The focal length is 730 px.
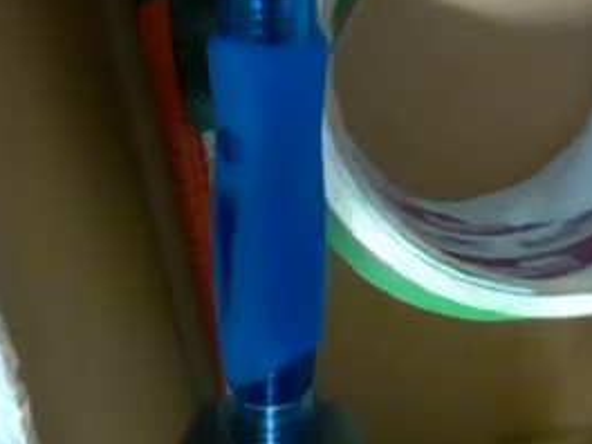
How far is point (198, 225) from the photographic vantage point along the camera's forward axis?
184mm

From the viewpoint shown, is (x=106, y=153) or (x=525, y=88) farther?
(x=525, y=88)

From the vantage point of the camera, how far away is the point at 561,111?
188mm

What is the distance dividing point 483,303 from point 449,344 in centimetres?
9.7

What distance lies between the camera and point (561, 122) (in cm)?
18.9

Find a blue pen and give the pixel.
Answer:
(267, 149)

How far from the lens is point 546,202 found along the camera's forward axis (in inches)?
6.95

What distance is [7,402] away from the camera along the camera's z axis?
0.216m

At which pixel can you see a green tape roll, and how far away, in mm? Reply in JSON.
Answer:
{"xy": [413, 290], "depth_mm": 125}

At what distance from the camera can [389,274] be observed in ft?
0.404

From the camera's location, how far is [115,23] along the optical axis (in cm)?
16.9

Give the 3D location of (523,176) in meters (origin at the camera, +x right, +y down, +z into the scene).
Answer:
(0.060, -0.012, 0.194)

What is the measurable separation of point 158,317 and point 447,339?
0.085m

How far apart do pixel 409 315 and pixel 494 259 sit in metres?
0.083

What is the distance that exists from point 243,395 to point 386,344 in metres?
0.134

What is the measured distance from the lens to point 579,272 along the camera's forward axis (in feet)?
0.415

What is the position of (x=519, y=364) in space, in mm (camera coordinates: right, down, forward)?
(65, 42, 219)
